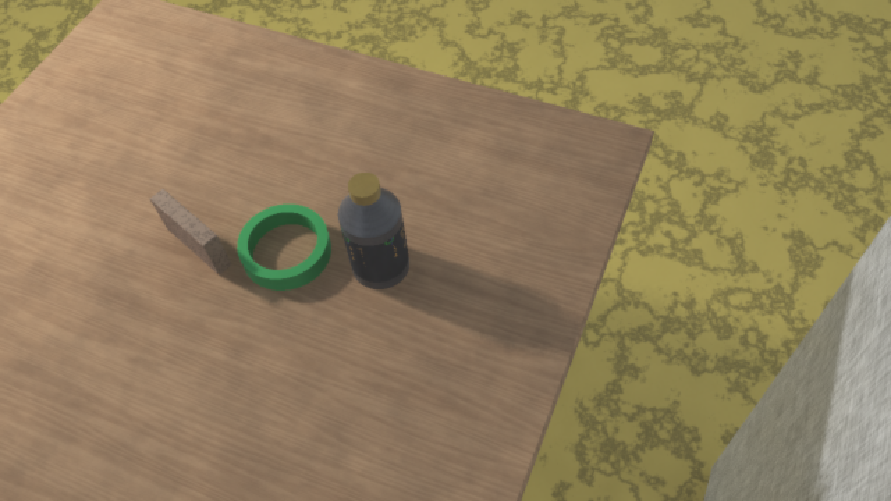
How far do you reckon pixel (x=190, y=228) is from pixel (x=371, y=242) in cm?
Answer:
20
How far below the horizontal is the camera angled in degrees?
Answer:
56
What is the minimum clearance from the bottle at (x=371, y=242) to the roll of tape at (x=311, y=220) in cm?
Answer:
3
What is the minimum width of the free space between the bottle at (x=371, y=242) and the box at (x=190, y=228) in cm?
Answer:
13
